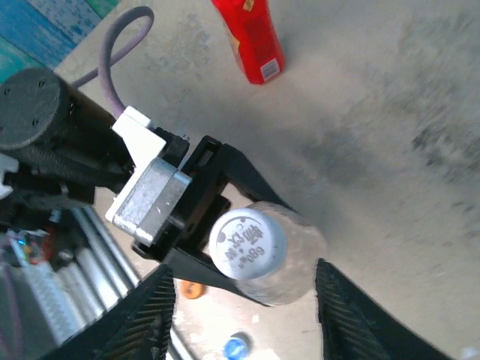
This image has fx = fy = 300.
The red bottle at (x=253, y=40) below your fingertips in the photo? No.
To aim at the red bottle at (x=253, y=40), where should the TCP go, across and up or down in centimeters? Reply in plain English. 1.1 centimeters right and 5.6 centimeters up.
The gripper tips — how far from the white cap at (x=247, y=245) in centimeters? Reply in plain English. Estimated at 2.6 centimeters.
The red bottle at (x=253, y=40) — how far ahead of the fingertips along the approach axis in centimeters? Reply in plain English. That'd be 32.1 centimeters.
